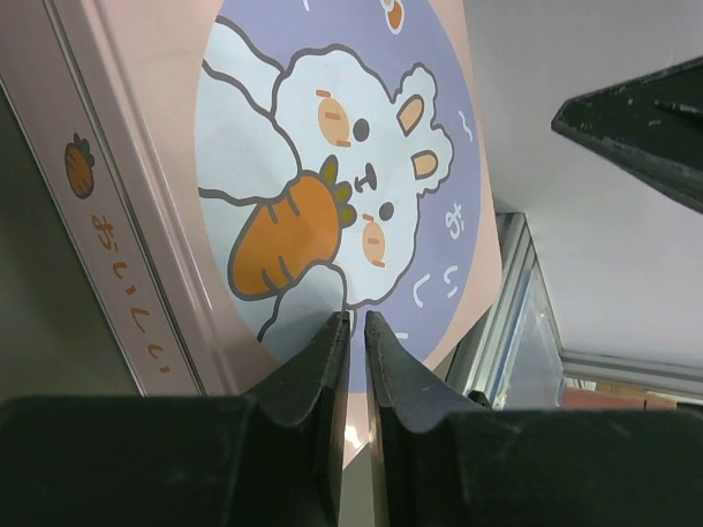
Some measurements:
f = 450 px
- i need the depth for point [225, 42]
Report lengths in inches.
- 4.3 in, roughly.
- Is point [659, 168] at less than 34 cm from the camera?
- yep
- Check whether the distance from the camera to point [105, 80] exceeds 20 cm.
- nope
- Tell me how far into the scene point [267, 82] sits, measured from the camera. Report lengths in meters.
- It's roughly 0.120 m from the lens.
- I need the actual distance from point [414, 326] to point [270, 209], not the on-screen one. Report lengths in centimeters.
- Roughly 8.6 cm.
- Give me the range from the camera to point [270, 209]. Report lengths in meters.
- 0.123 m.
